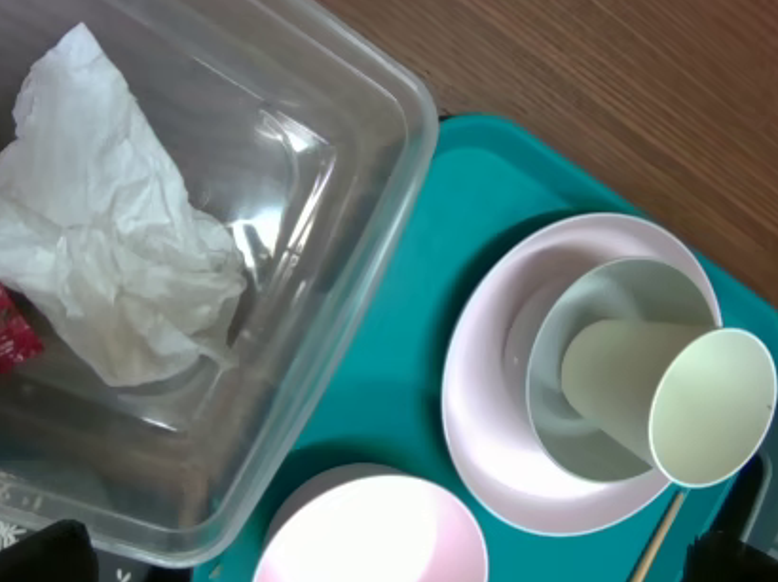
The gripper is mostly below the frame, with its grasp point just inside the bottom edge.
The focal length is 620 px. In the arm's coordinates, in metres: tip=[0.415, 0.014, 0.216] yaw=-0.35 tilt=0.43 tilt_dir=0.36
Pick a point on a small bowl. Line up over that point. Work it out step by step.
Small bowl: pixel (372, 569)
Spot straight below the gripper: (241, 327)
Gap right in the image: about 0.066 m
Gap up in the image: about -0.136 m
Image right, in the arm's axes = (cos(yaw), sin(yaw)) = (cos(-0.35), sin(-0.35)) = (0.939, -0.343)
Image up, in the arm's axes = (-sin(yaw), cos(yaw)) = (0.343, 0.939)
Move = gap right * image right + gap up * image up = 0.066 * (0.939, -0.343) + (-0.136) * (0.343, 0.939) = (0.015, -0.150) m
New position = tip + move = (0.415, 0.014) + (0.015, -0.150) = (0.430, -0.136) m
Length of the move = sqrt(0.015^2 + (-0.150)^2) = 0.151 m
Lined up before moving (within 0.02 m)? 0.151 >= 0.02, so no
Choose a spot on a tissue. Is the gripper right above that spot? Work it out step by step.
Tissue: pixel (80, 224)
Spot straight below the gripper: (241, 327)
Gap right in the image: about -0.063 m
Gap up in the image: about 0.048 m
Image right, in the arm's axes = (cos(yaw), sin(yaw)) = (cos(-0.35), sin(-0.35)) = (0.939, -0.343)
Image up, in the arm's axes = (-sin(yaw), cos(yaw)) = (0.343, 0.939)
Move = gap right * image right + gap up * image up = -0.063 * (0.939, -0.343) + 0.048 * (0.343, 0.939) = (-0.043, 0.067) m
New position = tip + move = (0.415, 0.014) + (-0.043, 0.067) = (0.372, 0.081) m
Length of the move = sqrt((-0.043)^2 + 0.067^2) = 0.080 m
Lined up (within 0.02 m)? 0.080 >= 0.02, so no
